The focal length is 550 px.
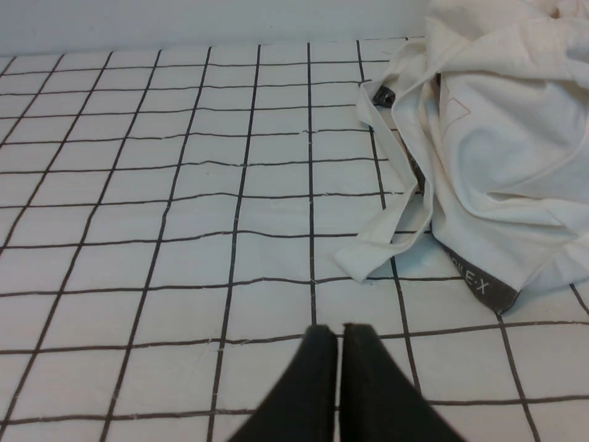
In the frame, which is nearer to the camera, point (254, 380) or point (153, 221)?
point (254, 380)

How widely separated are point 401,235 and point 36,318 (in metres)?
0.214

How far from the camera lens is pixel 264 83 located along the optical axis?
0.500 metres

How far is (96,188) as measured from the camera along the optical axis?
399 mm

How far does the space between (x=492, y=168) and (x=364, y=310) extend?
0.369 ft

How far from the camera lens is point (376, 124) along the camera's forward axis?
419 mm

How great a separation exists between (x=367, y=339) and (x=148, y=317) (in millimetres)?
225

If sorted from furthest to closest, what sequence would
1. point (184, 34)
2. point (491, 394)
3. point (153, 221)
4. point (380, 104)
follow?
1. point (184, 34)
2. point (380, 104)
3. point (153, 221)
4. point (491, 394)

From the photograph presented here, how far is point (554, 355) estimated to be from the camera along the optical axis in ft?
0.889

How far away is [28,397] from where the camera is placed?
10.85 inches

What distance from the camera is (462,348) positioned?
27.8 cm

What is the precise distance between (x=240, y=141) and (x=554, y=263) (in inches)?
9.60

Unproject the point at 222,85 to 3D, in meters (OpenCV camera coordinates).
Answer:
(-0.064, -0.121, 0.503)

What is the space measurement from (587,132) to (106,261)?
284 millimetres

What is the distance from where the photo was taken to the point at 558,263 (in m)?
0.300

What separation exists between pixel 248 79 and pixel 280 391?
0.450m

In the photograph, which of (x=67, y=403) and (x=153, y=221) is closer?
(x=67, y=403)

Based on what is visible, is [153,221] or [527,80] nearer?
[527,80]

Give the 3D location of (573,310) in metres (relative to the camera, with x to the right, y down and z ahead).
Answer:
(0.150, 0.048, 0.291)

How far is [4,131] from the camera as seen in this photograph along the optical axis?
0.462 m

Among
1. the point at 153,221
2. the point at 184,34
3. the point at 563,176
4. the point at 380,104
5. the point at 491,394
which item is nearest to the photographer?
the point at 491,394

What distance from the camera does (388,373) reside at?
91 mm

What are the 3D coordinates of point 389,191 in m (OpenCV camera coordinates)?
(0.065, -0.020, 0.377)
